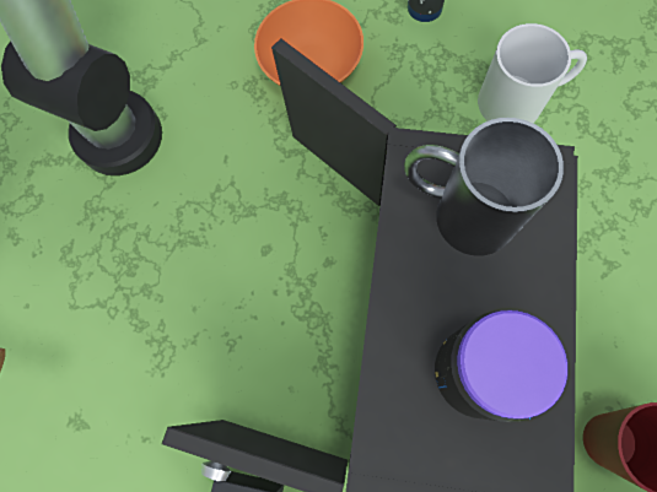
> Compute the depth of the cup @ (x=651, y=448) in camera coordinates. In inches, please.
That's 21.9 in.
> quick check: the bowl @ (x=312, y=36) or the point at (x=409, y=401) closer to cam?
It's the point at (x=409, y=401).
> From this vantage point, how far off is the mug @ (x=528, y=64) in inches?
27.1 in or so.
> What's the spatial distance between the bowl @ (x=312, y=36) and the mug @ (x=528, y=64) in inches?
Looks like 11.4 in.
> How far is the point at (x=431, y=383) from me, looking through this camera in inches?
I'd estimate 17.1 in.
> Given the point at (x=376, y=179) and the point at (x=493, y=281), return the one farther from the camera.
The point at (x=376, y=179) is the farther one.
